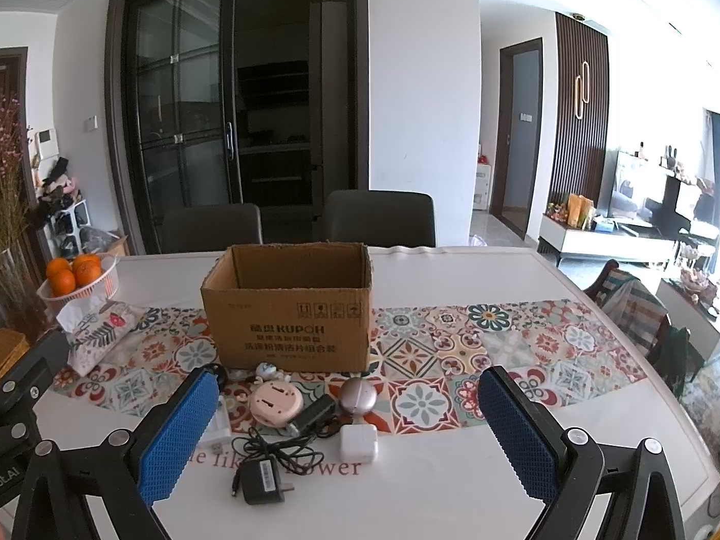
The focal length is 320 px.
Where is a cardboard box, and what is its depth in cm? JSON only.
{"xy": [291, 321], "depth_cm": 40.8}
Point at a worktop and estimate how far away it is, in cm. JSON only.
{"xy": [444, 516], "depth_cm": 26.3}
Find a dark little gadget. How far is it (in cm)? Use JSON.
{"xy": [314, 413], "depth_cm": 37.0}
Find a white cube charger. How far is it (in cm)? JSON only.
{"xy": [358, 443], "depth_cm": 33.1}
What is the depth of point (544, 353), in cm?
47.7
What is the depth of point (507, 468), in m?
0.30
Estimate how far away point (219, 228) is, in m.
0.91
